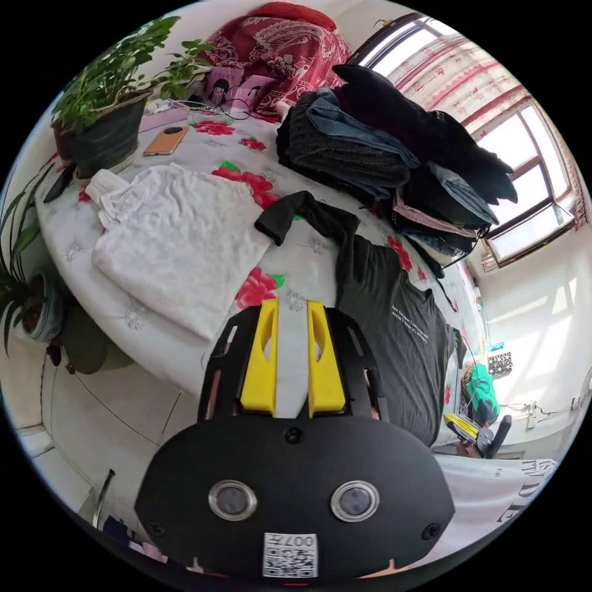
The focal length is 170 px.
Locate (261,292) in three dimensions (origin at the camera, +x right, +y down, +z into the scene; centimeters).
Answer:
(-6.1, -1.4, 28.9)

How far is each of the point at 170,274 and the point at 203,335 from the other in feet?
0.324

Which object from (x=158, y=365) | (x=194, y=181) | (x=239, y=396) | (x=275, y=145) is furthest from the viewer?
(x=275, y=145)

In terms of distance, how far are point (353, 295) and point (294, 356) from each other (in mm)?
191

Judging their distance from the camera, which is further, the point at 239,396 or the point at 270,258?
the point at 270,258

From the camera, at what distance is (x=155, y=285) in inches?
7.35

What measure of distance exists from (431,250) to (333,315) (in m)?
0.861

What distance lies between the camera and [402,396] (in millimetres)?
358

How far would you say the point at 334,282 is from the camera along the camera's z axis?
375 mm

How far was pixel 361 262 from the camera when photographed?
413 mm

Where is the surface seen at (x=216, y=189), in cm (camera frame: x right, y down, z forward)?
(-16.6, -22.7, 29.0)

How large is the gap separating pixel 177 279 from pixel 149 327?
0.081 metres

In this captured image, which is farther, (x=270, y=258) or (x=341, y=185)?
(x=341, y=185)

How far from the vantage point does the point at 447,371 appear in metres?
0.503

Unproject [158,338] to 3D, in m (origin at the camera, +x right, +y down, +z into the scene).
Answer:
(-0.194, 0.053, 0.191)

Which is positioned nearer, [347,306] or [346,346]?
[346,346]

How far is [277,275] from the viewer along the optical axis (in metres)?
0.315

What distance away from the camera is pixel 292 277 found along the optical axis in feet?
1.078

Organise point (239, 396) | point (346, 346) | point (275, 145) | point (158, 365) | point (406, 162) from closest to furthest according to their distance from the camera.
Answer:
1. point (239, 396)
2. point (346, 346)
3. point (158, 365)
4. point (406, 162)
5. point (275, 145)

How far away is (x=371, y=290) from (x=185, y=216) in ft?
1.416

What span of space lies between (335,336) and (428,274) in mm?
863

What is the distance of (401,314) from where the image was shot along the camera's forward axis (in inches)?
17.74

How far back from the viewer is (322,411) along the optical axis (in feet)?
0.197
